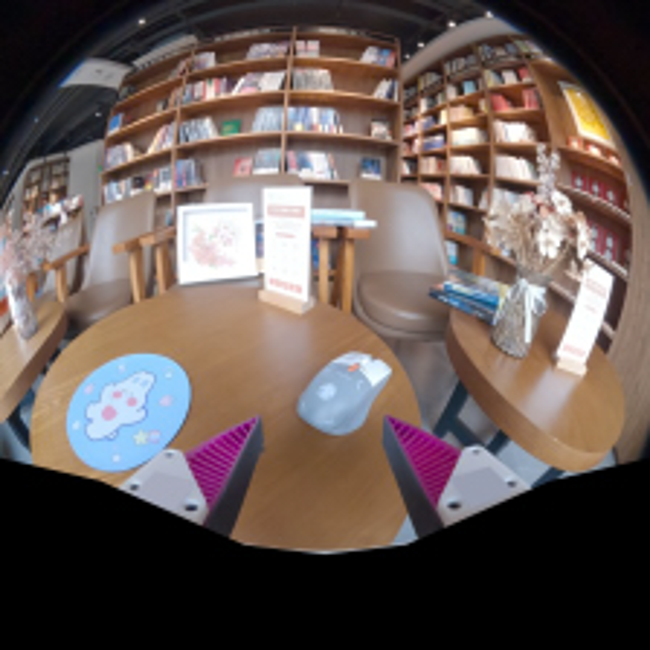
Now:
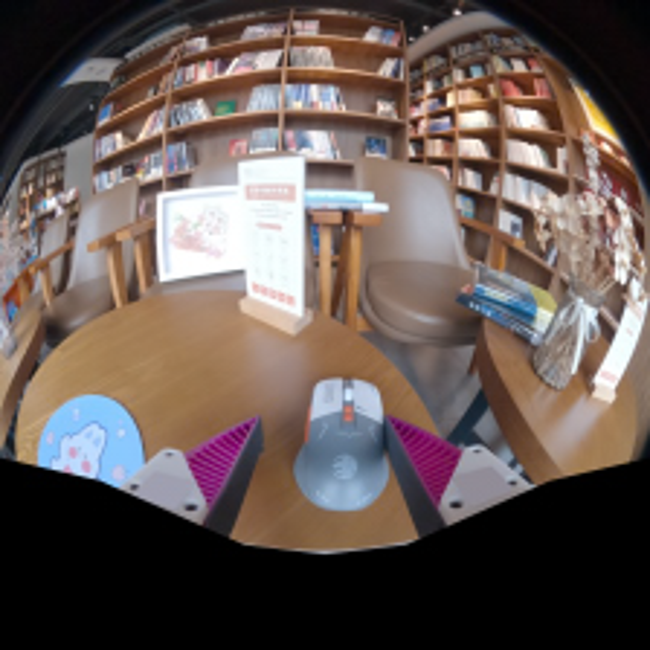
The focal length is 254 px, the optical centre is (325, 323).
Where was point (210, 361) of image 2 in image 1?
[239, 329]
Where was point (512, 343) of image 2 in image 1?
[476, 326]
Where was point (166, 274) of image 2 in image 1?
[186, 277]
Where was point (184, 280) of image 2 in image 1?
[202, 282]
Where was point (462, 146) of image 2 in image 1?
[454, 164]
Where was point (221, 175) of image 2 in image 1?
[234, 193]
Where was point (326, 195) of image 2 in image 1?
[324, 213]
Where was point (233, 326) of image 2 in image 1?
[255, 309]
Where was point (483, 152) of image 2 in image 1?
[473, 169]
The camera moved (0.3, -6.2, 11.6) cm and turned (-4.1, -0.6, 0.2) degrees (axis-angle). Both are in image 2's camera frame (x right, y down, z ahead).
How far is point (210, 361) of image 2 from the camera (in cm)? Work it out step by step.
Match in image 1: (239, 329)
Lens distortion: too large to triangulate
Estimated depth ≈ 27.4 cm
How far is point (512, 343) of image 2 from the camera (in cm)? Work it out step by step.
Match in image 1: (476, 326)
Lens distortion: too large to triangulate
Estimated depth ≈ 32.6 cm
